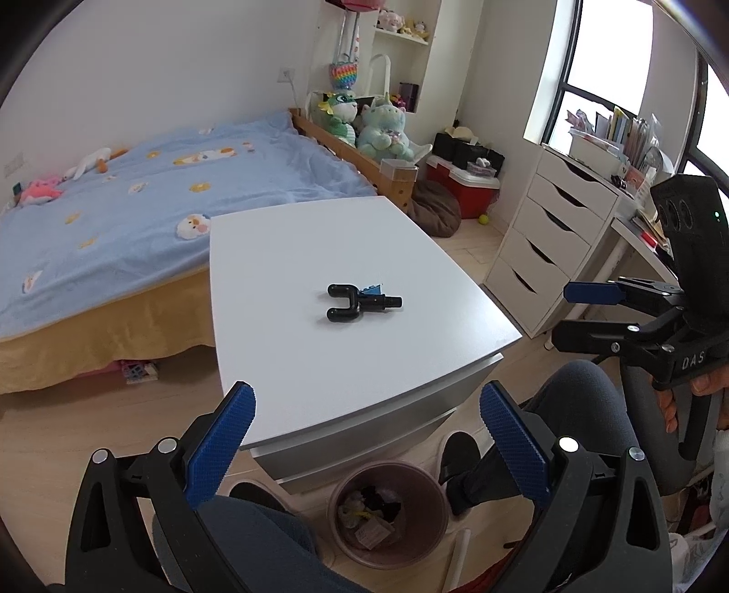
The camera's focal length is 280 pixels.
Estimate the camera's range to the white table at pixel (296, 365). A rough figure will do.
255 mm.
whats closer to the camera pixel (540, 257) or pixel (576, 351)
Pixel (576, 351).
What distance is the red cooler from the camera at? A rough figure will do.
1477 mm.
